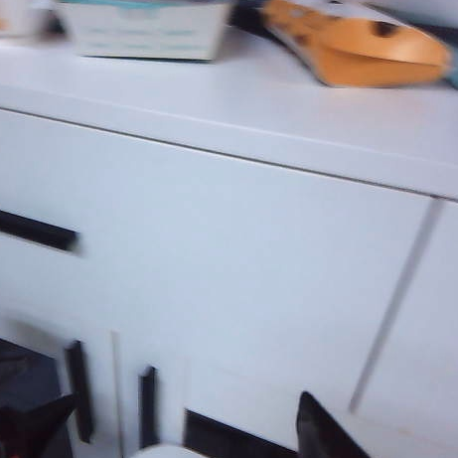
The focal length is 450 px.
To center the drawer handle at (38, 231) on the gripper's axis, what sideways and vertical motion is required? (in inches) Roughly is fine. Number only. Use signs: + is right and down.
[-4, 4]
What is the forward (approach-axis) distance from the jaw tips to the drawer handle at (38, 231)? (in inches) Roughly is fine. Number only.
9
